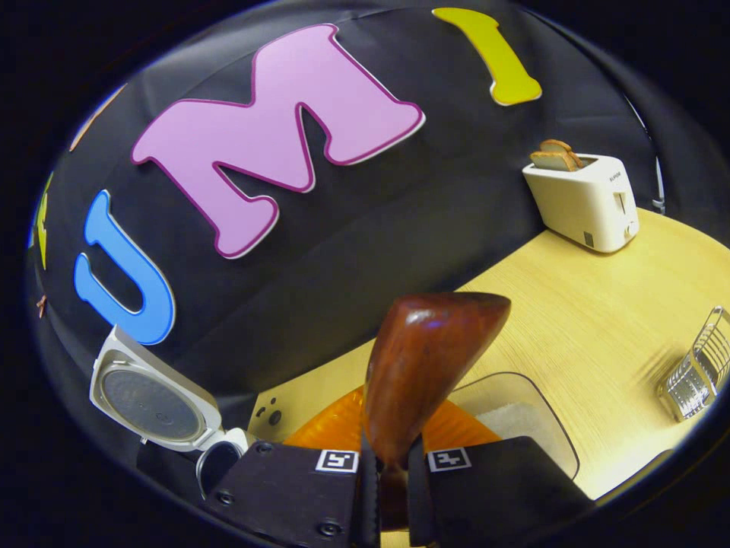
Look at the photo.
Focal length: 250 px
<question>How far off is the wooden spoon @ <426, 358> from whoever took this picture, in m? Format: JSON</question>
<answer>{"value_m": 0.056}</answer>
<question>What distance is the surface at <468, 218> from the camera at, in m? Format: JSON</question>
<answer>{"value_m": 0.384}</answer>
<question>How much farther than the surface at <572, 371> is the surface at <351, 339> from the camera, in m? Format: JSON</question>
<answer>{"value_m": 0.300}</answer>
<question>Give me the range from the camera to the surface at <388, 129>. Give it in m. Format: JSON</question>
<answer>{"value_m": 0.274}</answer>
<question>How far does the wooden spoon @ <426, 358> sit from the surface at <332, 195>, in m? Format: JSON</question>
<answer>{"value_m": 0.307}</answer>
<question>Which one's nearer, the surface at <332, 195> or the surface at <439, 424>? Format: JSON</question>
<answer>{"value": "surface at <439, 424>"}</answer>
